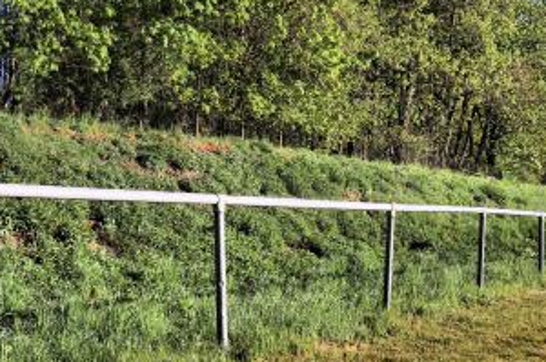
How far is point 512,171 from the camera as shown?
4107 cm

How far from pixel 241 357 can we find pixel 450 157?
124 ft

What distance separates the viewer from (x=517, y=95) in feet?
103

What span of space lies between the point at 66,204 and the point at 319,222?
5.55 metres

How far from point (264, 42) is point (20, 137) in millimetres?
9901

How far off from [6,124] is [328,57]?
9.86 m

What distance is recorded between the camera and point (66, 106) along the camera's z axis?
63.2 feet

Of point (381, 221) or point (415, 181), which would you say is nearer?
point (381, 221)

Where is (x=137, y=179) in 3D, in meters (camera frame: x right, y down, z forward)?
(-2.06, -0.02, 12.23)

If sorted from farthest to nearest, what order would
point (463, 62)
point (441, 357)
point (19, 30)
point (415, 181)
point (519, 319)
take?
point (463, 62)
point (415, 181)
point (19, 30)
point (519, 319)
point (441, 357)

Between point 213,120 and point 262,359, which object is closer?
point 262,359

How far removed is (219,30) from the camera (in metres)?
20.0

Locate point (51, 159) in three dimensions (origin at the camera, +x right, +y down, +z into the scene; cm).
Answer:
(-312, -30, 1140)

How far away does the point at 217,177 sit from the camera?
13900 mm

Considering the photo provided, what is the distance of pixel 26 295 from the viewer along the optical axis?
7765 millimetres

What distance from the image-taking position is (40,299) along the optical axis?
7873mm

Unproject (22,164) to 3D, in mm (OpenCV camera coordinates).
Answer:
(-3352, -216, 10839)

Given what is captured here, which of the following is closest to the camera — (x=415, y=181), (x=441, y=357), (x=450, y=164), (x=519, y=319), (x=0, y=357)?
(x=0, y=357)

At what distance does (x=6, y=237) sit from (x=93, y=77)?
921cm

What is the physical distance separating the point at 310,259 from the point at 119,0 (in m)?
6.38

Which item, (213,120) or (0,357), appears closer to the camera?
(0,357)

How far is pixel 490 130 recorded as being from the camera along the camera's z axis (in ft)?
134

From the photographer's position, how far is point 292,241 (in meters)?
13.2
